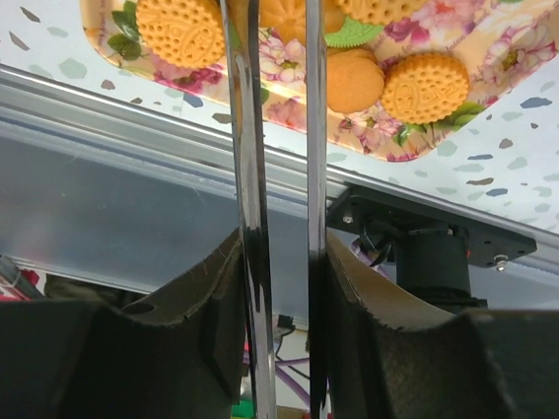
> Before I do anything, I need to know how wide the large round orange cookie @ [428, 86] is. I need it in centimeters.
~4.4 centimeters
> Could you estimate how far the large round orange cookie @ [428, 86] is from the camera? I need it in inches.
~8.1 inches
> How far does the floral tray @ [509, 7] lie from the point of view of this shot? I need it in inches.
~6.9 inches
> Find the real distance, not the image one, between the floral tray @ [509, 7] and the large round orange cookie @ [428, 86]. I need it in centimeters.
~5.0 centimeters
